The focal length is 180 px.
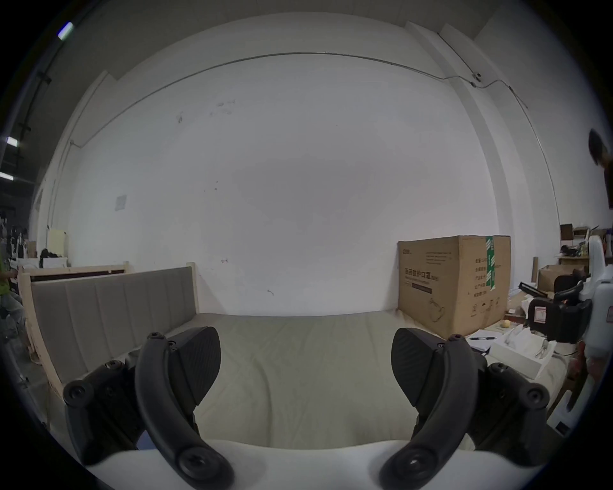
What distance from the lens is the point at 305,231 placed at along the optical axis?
1227 mm

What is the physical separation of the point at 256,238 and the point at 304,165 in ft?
2.083

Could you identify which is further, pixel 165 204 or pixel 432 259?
pixel 165 204

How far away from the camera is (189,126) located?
125.5 centimetres

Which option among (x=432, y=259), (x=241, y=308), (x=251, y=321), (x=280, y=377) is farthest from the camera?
(x=241, y=308)

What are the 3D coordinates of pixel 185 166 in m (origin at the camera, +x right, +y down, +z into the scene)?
(-1.044, -0.686, 1.241)

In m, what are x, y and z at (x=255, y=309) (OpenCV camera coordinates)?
(-0.365, 0.453, 1.201)

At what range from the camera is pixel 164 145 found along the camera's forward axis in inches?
49.09

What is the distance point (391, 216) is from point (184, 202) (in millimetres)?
1623

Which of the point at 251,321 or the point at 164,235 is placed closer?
the point at 251,321

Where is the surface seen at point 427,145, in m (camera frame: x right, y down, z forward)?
(1.097, -0.916, 1.254)

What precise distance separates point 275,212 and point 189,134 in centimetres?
120.4

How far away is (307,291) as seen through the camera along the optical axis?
1.211m

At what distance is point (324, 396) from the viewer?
41.8 centimetres

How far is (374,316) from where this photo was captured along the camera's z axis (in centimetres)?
107.7

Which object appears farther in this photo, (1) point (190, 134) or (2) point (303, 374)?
(1) point (190, 134)

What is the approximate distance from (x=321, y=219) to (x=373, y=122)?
1002mm

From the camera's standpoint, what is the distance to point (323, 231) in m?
1.227

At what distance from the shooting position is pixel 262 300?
1.205 metres

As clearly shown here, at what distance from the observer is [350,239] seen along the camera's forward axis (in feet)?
4.024

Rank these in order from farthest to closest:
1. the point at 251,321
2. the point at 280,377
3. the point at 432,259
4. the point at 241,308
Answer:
the point at 241,308
the point at 251,321
the point at 432,259
the point at 280,377

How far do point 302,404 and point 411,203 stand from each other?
1420 millimetres

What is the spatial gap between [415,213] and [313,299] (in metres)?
1.010
